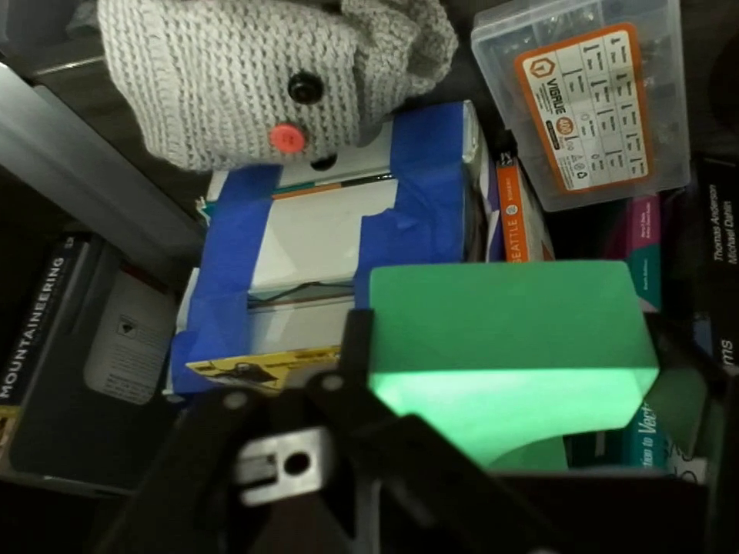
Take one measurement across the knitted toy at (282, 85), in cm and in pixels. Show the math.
Real size ≈ 18.6 cm
Edge pixels: (115, 85), (436, 85)
Apparent size = 436 - 115 = 321 px
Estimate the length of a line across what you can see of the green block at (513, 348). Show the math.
Real size ≈ 5.3 cm
Edge pixels: (511, 263), (516, 449)
Apparent size = sqrt((516 - 511)^2 + (449 - 263)^2) = 186 px
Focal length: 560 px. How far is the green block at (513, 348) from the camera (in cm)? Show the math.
Distance from the camera = focal length * real size / apparent size = 560 * 5.3 / 186 = 16.0 cm
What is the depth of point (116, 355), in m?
0.54
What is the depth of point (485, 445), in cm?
16.1
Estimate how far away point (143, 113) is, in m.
0.34
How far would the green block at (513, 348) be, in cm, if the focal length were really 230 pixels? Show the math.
Distance from the camera = focal length * real size / apparent size = 230 * 5.3 / 186 = 6.6 cm
